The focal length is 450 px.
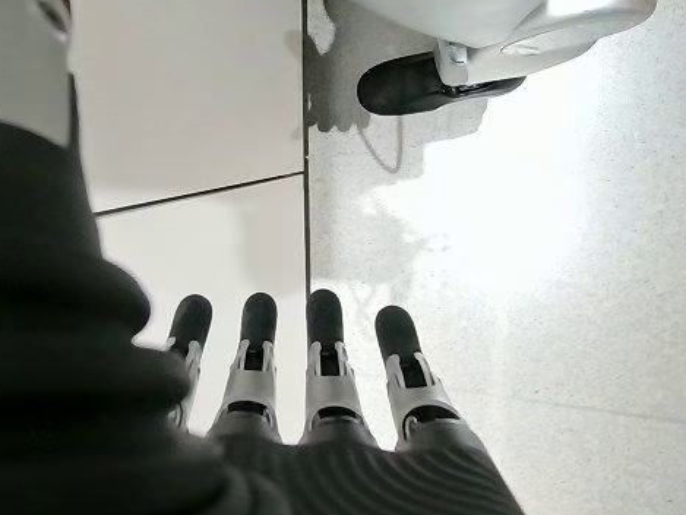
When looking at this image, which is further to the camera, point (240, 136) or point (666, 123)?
point (666, 123)

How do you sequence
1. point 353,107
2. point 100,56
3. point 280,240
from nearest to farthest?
point 100,56
point 280,240
point 353,107

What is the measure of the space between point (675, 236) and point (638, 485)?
0.320 meters

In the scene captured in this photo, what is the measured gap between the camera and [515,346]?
2.161 ft

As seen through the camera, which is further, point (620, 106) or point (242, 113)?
point (620, 106)

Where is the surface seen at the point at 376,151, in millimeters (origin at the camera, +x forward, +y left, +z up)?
(625, -44, 144)

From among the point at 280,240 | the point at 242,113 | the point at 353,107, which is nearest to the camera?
the point at 242,113

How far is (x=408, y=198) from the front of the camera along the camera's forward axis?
633mm

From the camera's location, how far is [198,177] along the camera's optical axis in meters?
0.325

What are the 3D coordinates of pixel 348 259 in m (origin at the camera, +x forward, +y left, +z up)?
(0.670, -0.007, -0.002)

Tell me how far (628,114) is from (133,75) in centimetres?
54.5

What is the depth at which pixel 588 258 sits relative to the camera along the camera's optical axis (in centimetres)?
61.6

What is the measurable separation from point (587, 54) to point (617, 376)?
38.8 cm

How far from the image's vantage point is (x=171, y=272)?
0.985ft

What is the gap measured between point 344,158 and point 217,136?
1.003 feet

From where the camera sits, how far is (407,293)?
0.666 metres

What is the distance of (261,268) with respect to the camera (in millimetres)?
461

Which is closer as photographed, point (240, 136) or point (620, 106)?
point (240, 136)

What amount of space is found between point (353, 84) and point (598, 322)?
0.424 m

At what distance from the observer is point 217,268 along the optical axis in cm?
36.5

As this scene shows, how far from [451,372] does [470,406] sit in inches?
2.02

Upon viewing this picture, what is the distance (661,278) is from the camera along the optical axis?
611 mm

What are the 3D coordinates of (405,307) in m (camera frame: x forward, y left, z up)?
(0.671, -0.084, -0.068)
